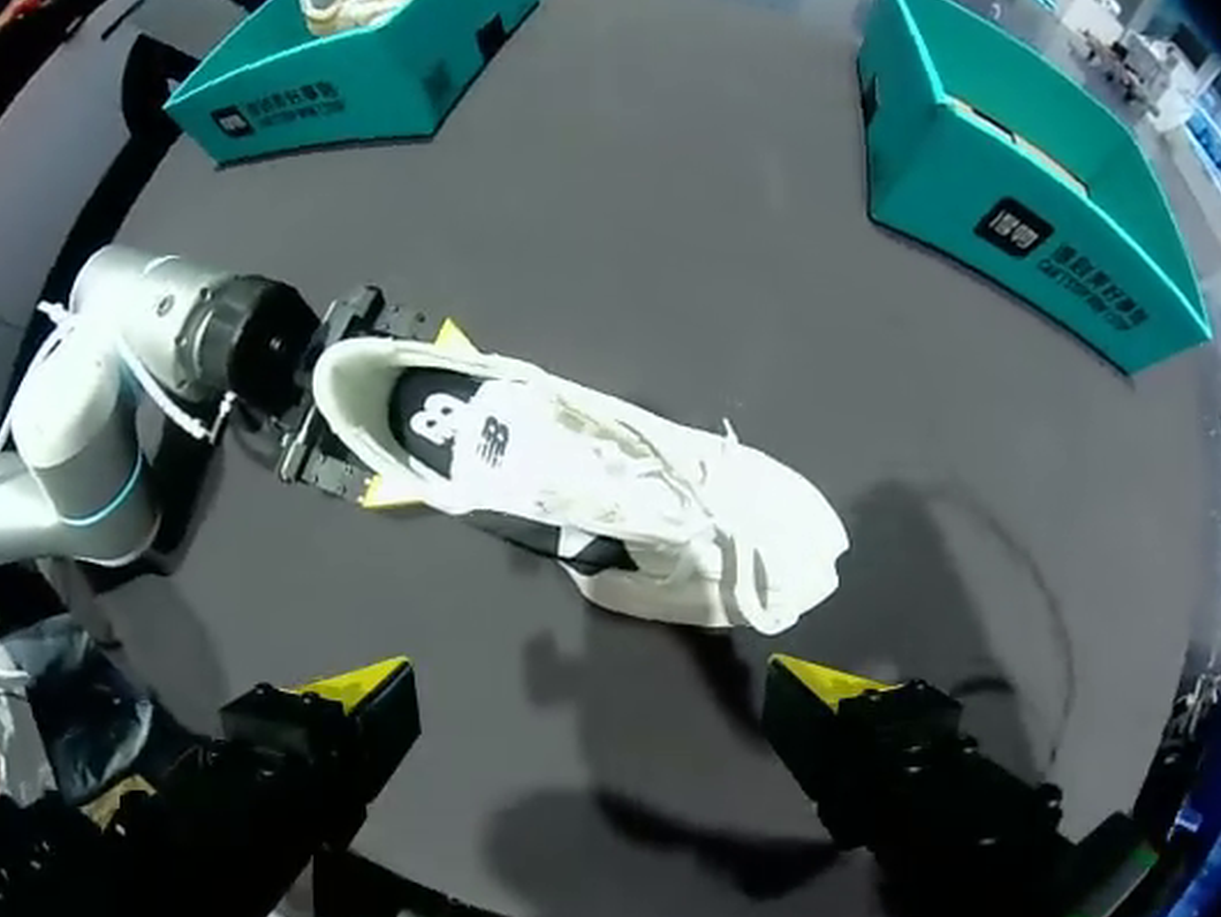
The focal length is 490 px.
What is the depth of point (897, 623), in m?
0.274
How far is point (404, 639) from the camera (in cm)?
30.1
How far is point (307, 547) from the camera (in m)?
0.315
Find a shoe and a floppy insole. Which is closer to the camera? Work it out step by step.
Shoe: pixel (676, 524), depth ~ 21.2 cm
Floppy insole: pixel (429, 397), depth ~ 26.8 cm
Comparison: 21.2 < 26.8
Closer: shoe
